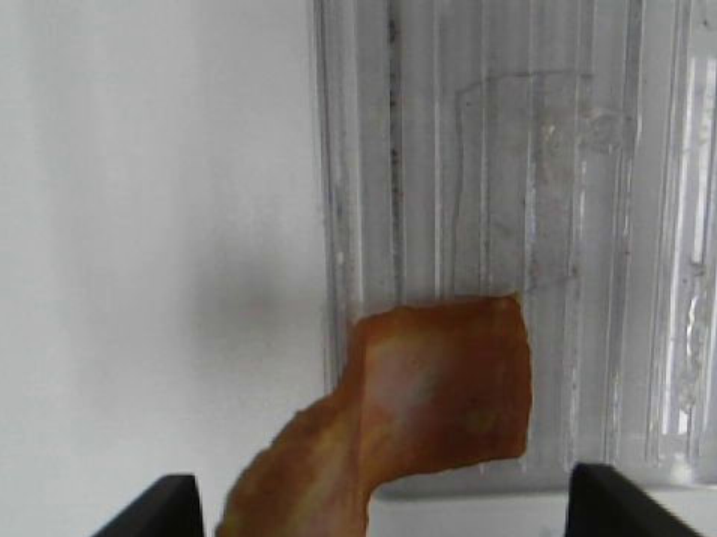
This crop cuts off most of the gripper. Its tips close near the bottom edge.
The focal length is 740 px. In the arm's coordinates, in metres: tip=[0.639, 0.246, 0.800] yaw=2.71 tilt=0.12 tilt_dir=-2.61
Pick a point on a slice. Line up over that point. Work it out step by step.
Slice: at (431, 396)
Where the gripper would land: (370, 468)
Gap right in the image ≈ 0.018 m
Gap up in the image ≈ -0.003 m
Image right, in the arm's axes = (cos(yaw), sin(yaw)) = (cos(2.71), sin(2.71)) = (-0.908, 0.418)
Image up, in the arm's axes = (-sin(yaw), cos(yaw)) = (-0.418, -0.908)
Move = gap right × image right + gap up × image up = 0.018 × (-0.908, 0.418) + (-0.003) × (-0.418, -0.908) = (-0.015, 0.010) m
Goal = tip + move = (0.639, 0.246) + (-0.015, 0.010) = (0.624, 0.256) m
Length of the move = √((-0.015)² + 0.010²) = 0.018 m
Lined up before the move (within 0.02 m)? 0.018 < 0.02, so yes
